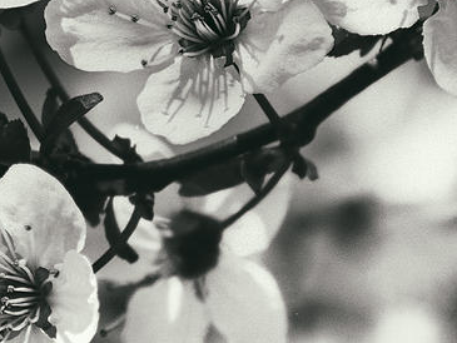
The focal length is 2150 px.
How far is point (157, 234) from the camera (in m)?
0.195
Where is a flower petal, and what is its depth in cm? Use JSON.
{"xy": [109, 29], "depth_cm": 17.3}
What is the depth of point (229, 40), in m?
0.173
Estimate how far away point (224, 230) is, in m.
0.197
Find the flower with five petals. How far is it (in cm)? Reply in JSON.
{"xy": [199, 8], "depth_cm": 17.5}
